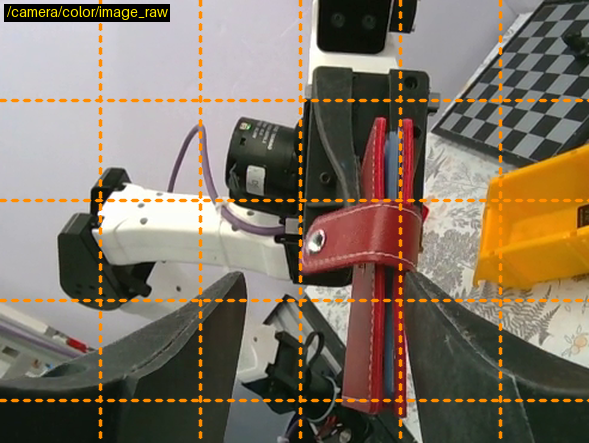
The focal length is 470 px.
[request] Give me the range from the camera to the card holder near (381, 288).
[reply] 5.9 inches.
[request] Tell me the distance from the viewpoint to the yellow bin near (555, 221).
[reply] 21.5 inches.
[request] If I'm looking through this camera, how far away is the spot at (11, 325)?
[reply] 31.7 inches.
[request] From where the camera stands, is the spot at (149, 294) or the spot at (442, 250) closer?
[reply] The spot at (149, 294).
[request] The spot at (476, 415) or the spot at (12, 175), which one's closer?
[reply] The spot at (476, 415).
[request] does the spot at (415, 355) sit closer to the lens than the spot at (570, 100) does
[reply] Yes.
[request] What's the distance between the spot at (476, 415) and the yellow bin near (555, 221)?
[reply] 21.7 inches.
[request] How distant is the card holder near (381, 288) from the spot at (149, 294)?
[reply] 15.7 inches.
